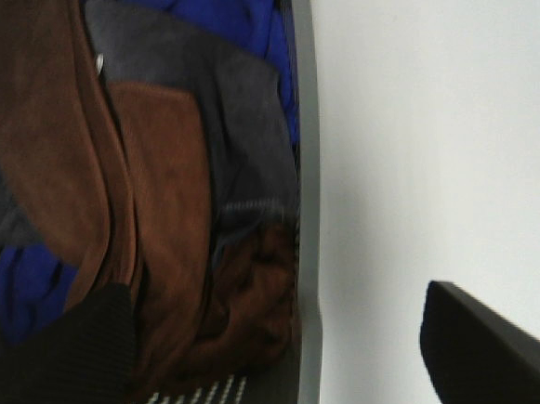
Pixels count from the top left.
Does the cloth seen at [245, 18] lie closer than 0.75 m to the tips of the claw? Write 1 for yes and 0 for no. -> 1
